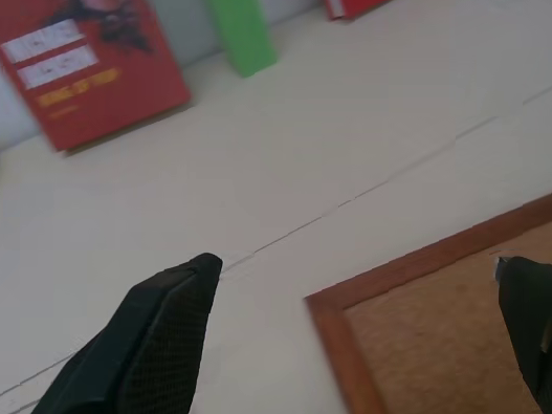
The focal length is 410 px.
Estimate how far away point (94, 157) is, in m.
0.46
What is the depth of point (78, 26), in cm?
43.5
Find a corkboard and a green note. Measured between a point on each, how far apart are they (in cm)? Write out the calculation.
Corkboard: at (443, 411), depth ≈ 18.5 cm
Green note: at (232, 0), depth ≈ 45.0 cm
Offset across the image ≈ 37.5 cm
Depth offset = 45.0 − 18.5 = 26.5 cm
Straight-line distance = √(offset across the image² + depth offset²) = √(37.5² + 26.5²) = 45.9 cm
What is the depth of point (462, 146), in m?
0.32
